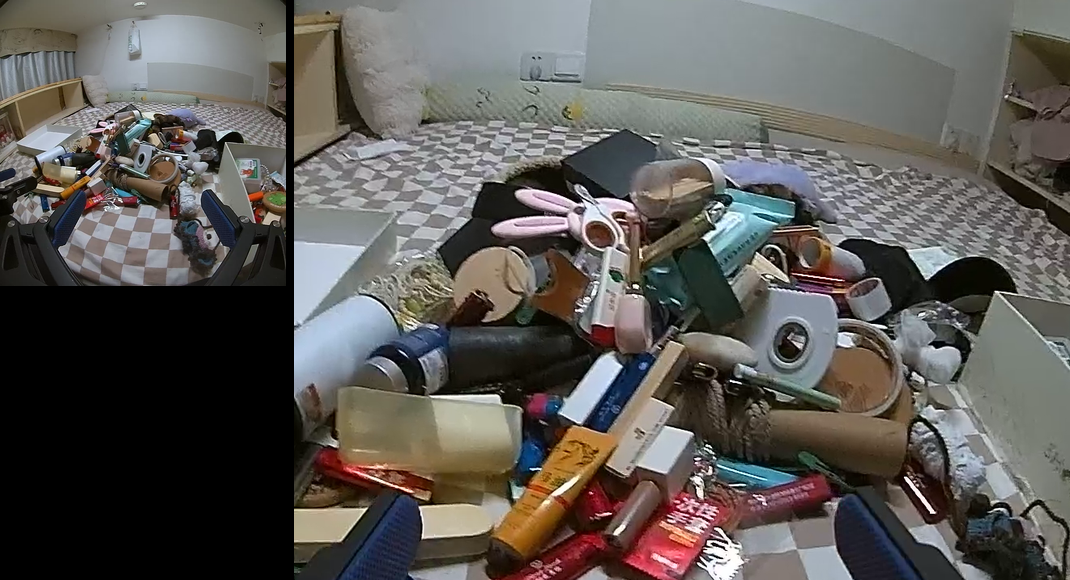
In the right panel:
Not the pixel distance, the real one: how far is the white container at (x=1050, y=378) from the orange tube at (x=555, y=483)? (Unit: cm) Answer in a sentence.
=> The white container at (x=1050, y=378) and the orange tube at (x=555, y=483) sit about 39 centimetres from each other.
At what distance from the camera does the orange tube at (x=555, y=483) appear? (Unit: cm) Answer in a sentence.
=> Measured from the camera, the orange tube at (x=555, y=483) is 28 centimetres away.
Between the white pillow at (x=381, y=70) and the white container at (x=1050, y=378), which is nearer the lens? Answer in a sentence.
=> Depth-wise, of the white container at (x=1050, y=378) and the white pillow at (x=381, y=70), the nearer is the white container.
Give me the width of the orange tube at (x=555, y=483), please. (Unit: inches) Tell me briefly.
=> The orange tube at (x=555, y=483) measures 1 inch across.
